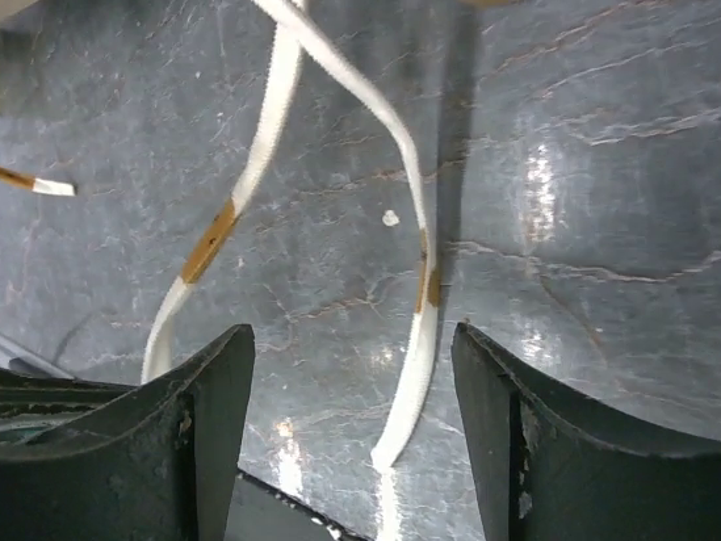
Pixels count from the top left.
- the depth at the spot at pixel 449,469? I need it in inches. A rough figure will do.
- 8 in
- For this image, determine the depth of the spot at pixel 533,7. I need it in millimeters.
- 150 mm
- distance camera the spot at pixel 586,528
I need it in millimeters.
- 66 mm
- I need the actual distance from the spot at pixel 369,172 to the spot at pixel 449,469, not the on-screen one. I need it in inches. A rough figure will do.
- 5 in
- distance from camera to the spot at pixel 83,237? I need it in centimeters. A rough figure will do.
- 38 cm
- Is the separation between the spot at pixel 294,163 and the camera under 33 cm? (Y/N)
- Y
